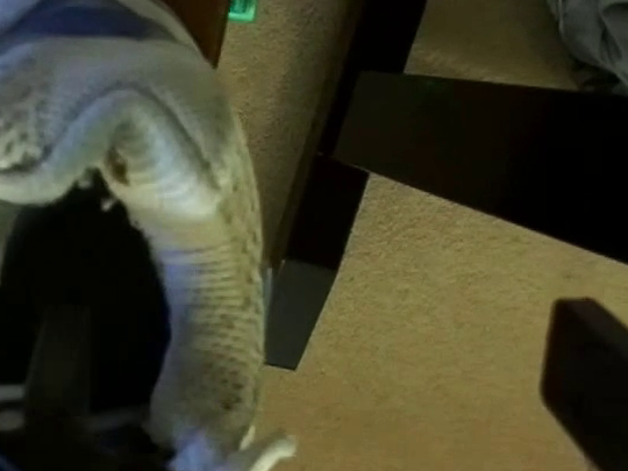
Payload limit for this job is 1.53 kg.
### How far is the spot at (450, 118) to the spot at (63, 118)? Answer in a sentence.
My estimate is 650 mm.

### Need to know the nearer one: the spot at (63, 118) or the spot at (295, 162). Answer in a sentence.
Pretty sure it's the spot at (63, 118).

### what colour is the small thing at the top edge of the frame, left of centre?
It's bright green.

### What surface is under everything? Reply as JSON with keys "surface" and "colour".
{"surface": "carpet", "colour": "tan"}

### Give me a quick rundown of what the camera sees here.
A pale, ribbed and textured item fills the left side, next to a black area. Several dark, flat-sided pieces cross the middle and right over a tan floor. There's a bit of grey fabric in the top right corner and a small green item at the top edge.

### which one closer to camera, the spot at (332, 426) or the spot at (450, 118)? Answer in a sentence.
The spot at (450, 118) is closer.

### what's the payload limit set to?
1.53 kg

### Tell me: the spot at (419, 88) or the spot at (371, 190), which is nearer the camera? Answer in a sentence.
That's the spot at (419, 88).

